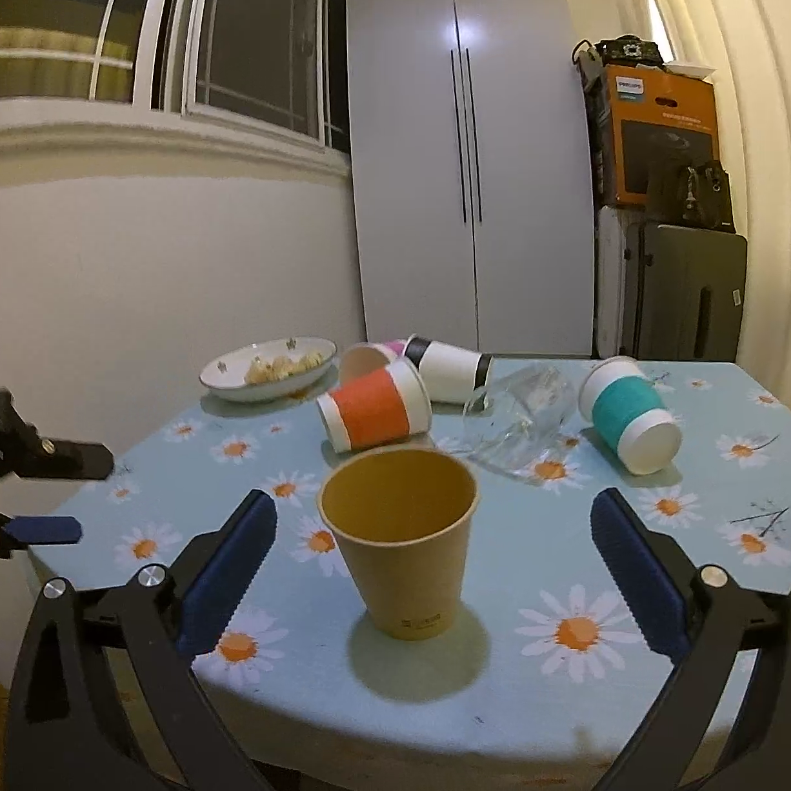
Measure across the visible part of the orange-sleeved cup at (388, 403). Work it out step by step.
True size ~ 9.5 cm
Endpoints: (325, 426), (426, 390)
Apparent size = sqrt((426 - 325)**2 + (426 - 390)**2) = 107 px
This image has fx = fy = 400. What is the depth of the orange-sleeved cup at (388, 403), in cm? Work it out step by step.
Distance = focal length * true size / apparent size = 400 * 9.5 / 107 = 35.5 cm
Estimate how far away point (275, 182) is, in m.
1.06
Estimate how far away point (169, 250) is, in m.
0.69
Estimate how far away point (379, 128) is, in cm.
143.9
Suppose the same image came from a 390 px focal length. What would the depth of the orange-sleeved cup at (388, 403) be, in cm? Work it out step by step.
Distance = focal length * true size / apparent size = 390 * 9.5 / 107 = 34.6 cm
